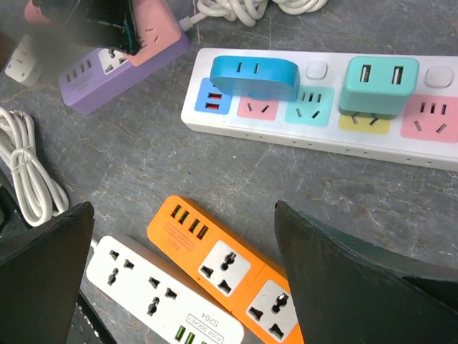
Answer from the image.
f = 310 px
Query: how much to nudge the hand left or right for the white power strip at x=146, y=284
A rough figure will do.
Result: Left by 3 cm.
Query: Compute the lateral displacement of the coloured power strip at x=431, y=137 from the center of the fingertips. A rough figure will do.
Result: Right by 17 cm.
Query: how far till the fingertips are even with the coloured power strip at x=431, y=137
A rough figure will do.
Result: 8 cm.
Query: How far is the white power strip at x=146, y=284 from me, looking through this camera? A rough figure will do.
Result: 28 cm.
